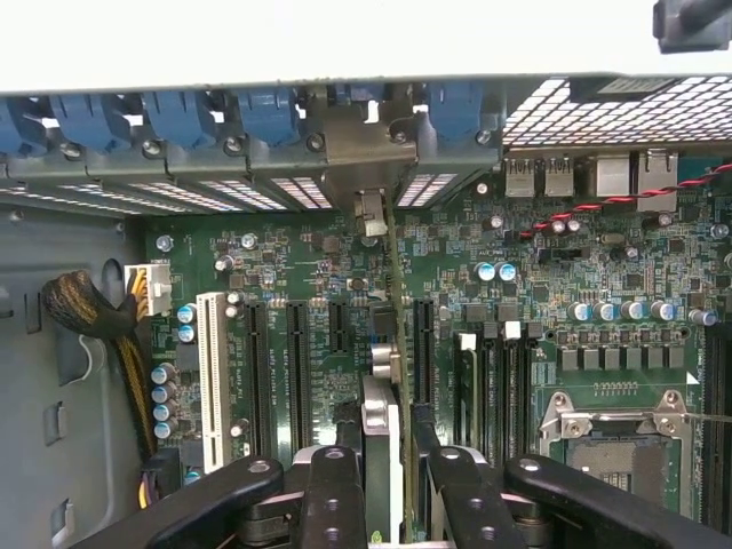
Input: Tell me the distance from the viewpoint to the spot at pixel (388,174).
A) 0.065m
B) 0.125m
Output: B) 0.125m
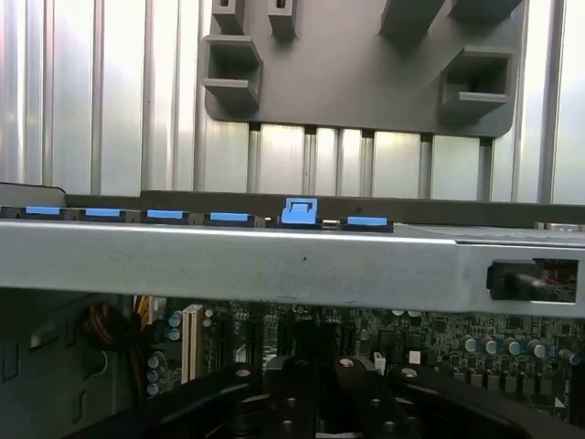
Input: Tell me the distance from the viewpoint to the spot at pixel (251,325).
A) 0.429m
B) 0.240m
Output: B) 0.240m
